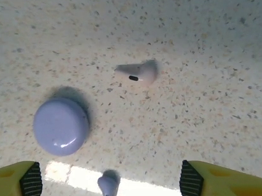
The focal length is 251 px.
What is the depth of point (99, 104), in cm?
21.2
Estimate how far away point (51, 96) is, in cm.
22.7
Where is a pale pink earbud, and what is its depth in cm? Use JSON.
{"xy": [136, 72], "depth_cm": 19.7}
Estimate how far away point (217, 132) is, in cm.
18.2
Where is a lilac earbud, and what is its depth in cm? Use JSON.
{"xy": [107, 187], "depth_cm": 20.2}
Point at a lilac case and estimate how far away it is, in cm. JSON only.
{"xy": [61, 126], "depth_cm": 20.3}
